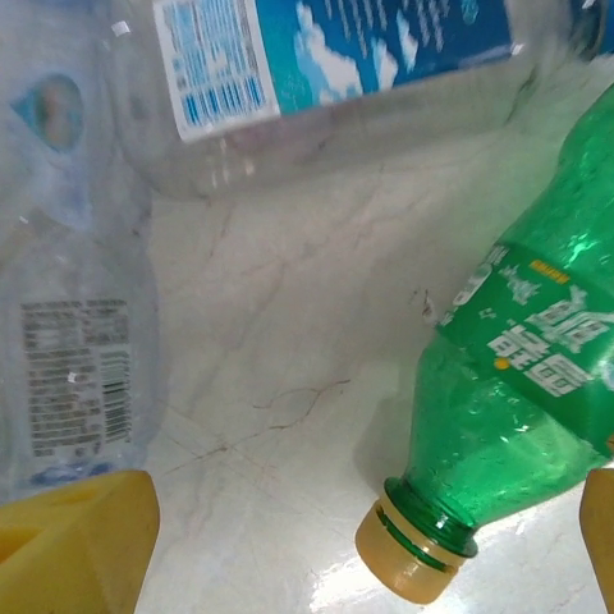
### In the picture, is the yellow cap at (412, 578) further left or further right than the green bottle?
Left

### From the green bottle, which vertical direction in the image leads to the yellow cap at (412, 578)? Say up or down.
Down

